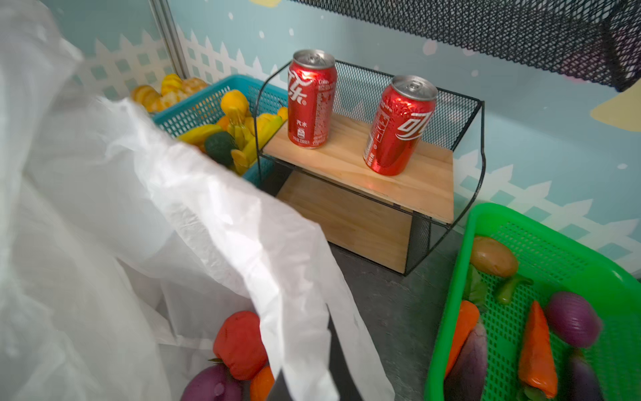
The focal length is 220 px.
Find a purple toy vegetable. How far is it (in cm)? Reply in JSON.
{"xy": [211, 385], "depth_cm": 23.6}
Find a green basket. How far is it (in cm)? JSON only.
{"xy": [450, 295], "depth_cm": 31.2}
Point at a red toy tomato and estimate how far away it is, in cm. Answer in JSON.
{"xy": [239, 344], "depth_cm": 25.4}
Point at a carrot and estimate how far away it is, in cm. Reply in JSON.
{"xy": [536, 350], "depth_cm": 33.0}
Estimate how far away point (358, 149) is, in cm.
36.4
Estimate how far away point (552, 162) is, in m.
0.369
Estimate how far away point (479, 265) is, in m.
0.410
